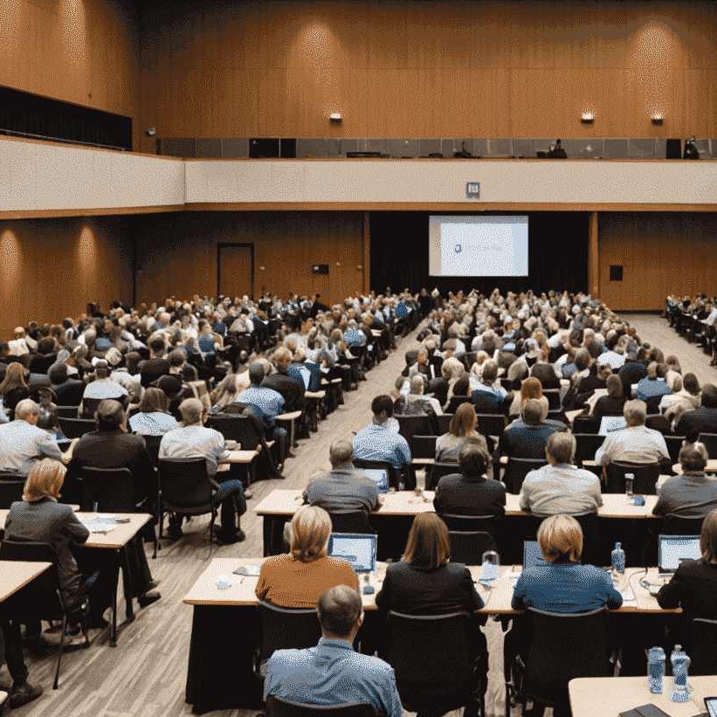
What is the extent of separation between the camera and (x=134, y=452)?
753 cm

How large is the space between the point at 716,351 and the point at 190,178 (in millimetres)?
14017

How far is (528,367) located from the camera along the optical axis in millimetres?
11275

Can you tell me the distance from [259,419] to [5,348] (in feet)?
20.7

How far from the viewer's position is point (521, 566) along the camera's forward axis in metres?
5.72

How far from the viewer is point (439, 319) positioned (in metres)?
16.9

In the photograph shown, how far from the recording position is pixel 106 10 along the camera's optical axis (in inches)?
898

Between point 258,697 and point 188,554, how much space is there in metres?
2.71

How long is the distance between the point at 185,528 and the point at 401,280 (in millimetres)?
17679

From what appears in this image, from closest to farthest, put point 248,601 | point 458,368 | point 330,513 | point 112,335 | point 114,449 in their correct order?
point 248,601 → point 330,513 → point 114,449 → point 458,368 → point 112,335

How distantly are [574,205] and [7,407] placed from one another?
16019mm

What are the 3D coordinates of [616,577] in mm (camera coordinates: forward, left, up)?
(5169, -1463, -1234)

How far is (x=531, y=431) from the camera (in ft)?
25.0

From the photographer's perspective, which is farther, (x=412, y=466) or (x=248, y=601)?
(x=412, y=466)

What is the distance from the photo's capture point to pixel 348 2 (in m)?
24.3

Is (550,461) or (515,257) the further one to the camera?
(515,257)

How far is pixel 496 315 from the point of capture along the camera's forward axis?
1746cm

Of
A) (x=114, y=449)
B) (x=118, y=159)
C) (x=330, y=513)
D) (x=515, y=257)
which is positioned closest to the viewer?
(x=330, y=513)

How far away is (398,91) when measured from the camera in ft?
80.0

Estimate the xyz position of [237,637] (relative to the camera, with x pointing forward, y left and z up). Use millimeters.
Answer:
(5619, 683, -1620)

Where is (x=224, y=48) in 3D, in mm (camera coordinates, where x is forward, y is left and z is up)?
(24852, 3604, 8458)

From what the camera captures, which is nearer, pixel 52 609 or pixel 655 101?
pixel 52 609

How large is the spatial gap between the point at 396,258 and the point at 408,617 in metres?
21.9
